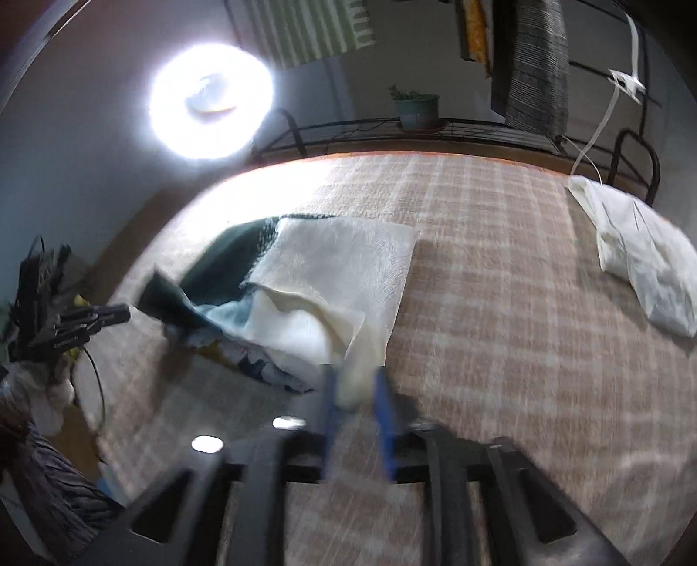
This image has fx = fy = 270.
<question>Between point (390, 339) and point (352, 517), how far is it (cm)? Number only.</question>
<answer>14.3</answer>
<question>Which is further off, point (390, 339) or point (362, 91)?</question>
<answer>point (362, 91)</answer>
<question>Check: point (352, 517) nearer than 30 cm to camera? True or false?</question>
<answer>true</answer>
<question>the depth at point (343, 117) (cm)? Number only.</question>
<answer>124.5</answer>
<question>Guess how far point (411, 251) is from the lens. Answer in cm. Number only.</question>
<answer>26.4</answer>
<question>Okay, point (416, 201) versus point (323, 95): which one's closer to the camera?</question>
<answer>point (416, 201)</answer>
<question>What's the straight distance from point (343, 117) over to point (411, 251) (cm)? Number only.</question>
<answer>139.0</answer>
